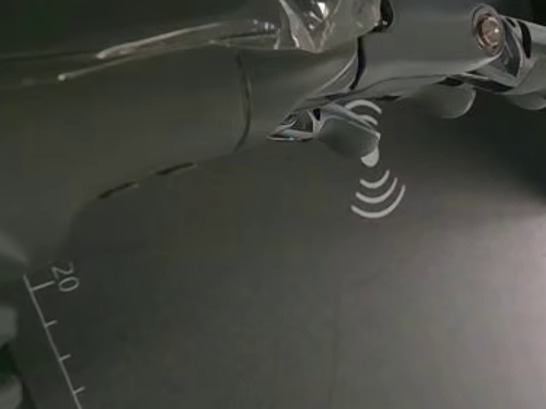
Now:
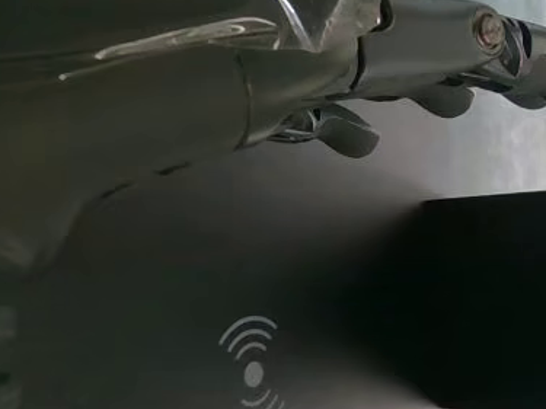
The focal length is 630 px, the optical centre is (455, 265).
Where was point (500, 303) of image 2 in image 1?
out of view
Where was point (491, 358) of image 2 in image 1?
out of view
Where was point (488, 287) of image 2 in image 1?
out of view
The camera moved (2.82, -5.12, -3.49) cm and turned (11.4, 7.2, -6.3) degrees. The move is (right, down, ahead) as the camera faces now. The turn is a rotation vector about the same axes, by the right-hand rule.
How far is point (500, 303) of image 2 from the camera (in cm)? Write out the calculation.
Same point in image 1: out of view, so can't triangulate
Depth by eye ≈ 41.1 cm
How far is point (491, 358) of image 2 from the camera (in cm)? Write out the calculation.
Same point in image 1: out of view, so can't triangulate
Depth by eye ≈ 41.9 cm
